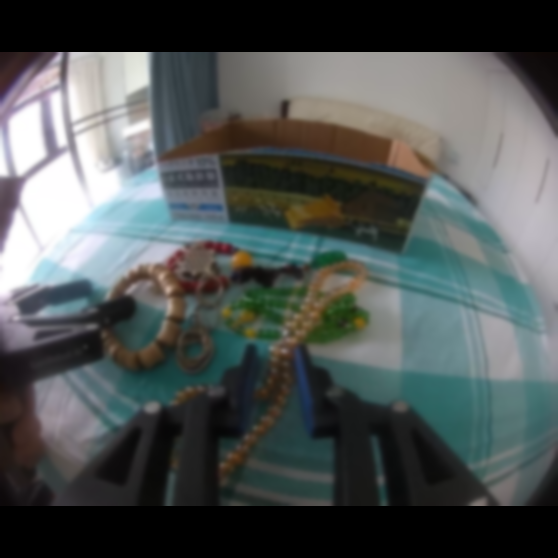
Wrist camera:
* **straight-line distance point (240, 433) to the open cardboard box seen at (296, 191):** 18.1 cm.
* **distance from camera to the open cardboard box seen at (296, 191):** 17.4 cm.
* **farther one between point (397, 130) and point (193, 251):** Point (397, 130).
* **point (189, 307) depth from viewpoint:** 15.1 cm.
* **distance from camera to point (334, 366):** 12.3 cm.
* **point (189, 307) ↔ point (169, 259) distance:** 5.8 cm.
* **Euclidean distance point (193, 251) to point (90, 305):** 12.0 cm.
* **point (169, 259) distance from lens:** 17.6 cm.
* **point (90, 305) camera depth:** 15.1 cm.
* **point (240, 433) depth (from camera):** 6.1 cm.
